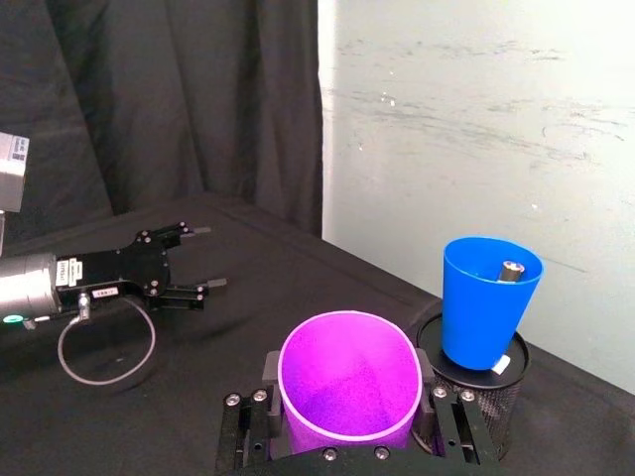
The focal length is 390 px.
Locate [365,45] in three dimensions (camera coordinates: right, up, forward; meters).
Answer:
(0.105, 0.414, 0.830)

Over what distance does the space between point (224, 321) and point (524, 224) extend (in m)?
0.554

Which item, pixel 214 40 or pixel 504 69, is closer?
pixel 504 69

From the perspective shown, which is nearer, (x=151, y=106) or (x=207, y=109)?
(x=151, y=106)

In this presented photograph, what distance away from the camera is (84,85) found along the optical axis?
0.680m

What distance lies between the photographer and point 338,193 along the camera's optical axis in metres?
1.053

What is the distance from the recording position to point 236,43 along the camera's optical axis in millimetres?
798

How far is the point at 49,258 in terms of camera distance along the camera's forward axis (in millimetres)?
357

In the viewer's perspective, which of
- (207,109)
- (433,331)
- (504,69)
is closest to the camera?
(433,331)

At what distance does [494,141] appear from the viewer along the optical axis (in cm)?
69.6

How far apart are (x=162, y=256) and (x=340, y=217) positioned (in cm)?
72.2

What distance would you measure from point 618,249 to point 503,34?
39.0cm

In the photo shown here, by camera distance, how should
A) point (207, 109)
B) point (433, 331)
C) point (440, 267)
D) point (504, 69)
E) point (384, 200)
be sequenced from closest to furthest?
1. point (433, 331)
2. point (504, 69)
3. point (207, 109)
4. point (440, 267)
5. point (384, 200)

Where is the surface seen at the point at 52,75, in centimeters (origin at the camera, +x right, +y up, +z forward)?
(-43.9, 27.0, 64.2)

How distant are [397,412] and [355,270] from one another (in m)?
0.434

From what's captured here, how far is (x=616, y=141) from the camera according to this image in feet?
1.853

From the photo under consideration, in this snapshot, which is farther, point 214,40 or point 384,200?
point 384,200

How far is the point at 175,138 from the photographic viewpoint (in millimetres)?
809

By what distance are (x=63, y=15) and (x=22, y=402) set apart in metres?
0.597

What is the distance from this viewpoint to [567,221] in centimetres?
65.1

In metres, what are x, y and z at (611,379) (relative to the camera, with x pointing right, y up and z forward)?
(0.521, -0.249, 0.684)

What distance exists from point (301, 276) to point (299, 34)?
0.562m

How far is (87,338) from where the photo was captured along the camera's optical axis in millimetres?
464
